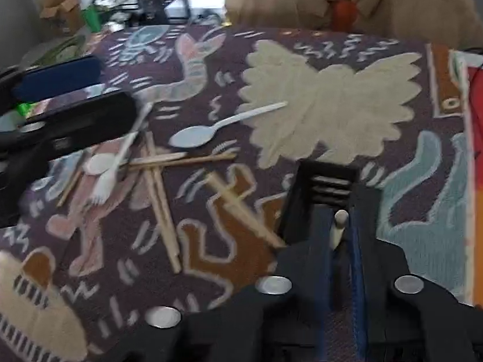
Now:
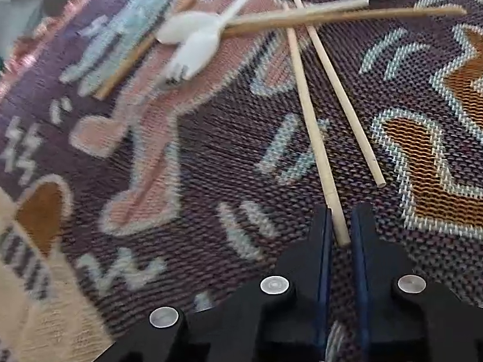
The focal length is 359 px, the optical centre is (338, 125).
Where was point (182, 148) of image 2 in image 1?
[102, 235]
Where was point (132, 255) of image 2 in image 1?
[85, 284]
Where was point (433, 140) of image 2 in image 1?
[201, 234]
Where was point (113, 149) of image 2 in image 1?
[71, 234]
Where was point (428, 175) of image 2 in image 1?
[195, 251]
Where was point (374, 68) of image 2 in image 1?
[183, 195]
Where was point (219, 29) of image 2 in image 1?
[115, 170]
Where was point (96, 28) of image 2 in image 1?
hidden
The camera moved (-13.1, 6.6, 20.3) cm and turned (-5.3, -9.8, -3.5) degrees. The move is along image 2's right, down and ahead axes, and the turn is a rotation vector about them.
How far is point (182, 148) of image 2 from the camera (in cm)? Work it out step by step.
Same point in image 1: (102, 235)
Lens distortion: too large to triangulate
Depth ≈ 17.6 cm
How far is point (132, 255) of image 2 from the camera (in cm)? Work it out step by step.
Same point in image 1: (85, 284)
Lens distortion: too large to triangulate
Depth ≈ 13.8 cm
